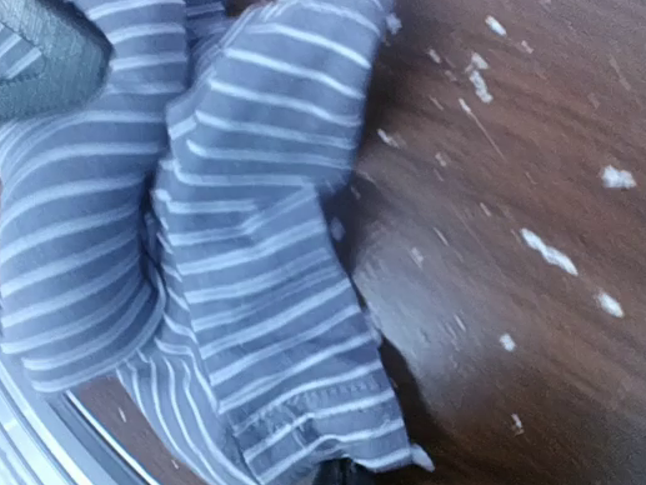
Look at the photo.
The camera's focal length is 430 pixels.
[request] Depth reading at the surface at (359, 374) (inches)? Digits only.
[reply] 3.4
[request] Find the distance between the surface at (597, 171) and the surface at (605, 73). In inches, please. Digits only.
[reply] 0.9
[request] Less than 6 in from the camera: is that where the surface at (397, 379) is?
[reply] yes
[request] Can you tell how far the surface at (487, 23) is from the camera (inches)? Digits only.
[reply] 3.2
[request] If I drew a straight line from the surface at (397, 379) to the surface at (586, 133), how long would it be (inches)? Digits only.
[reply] 2.6
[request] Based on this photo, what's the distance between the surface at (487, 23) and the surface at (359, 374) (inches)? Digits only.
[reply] 3.3
